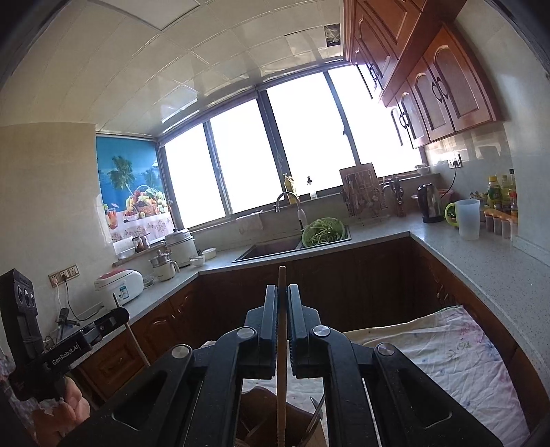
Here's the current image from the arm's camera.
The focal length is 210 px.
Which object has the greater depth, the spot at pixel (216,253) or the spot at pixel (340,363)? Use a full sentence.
Comparing the spot at pixel (340,363) and the spot at pixel (216,253), the more distant object is the spot at pixel (216,253).
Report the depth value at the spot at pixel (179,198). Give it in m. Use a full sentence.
By my estimate, the spot at pixel (179,198) is 2.25 meters from the camera.
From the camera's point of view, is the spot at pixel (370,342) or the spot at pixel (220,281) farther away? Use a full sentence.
Measured from the camera, the farther of the spot at pixel (220,281) and the spot at pixel (370,342) is the spot at pixel (220,281).
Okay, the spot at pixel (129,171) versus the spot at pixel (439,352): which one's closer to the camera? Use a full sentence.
Depth-wise, of the spot at pixel (129,171) and the spot at pixel (439,352), the nearer is the spot at pixel (439,352).
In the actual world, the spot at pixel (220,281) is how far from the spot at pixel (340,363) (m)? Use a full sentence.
In the real scene, the spot at pixel (220,281) and the spot at pixel (340,363) are separated by 1.46 meters, point to point.
